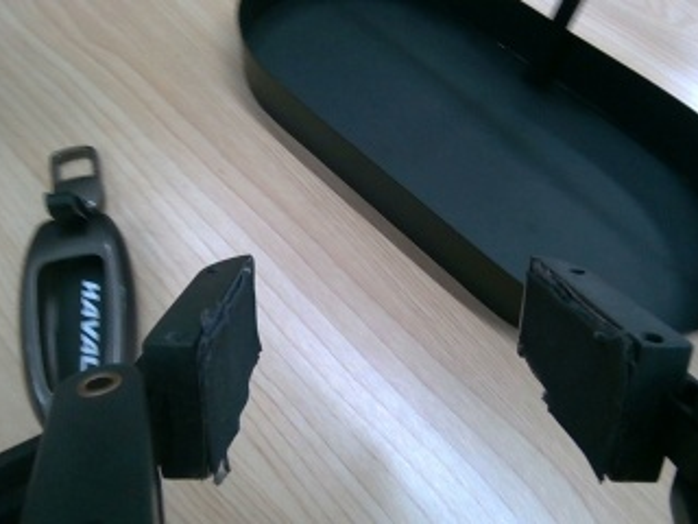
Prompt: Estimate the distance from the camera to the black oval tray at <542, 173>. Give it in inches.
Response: Approximately 10.0 in

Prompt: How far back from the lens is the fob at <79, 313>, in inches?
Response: Approximately 7.2 in

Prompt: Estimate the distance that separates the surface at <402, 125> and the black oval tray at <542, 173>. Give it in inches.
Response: Approximately 3.1 in

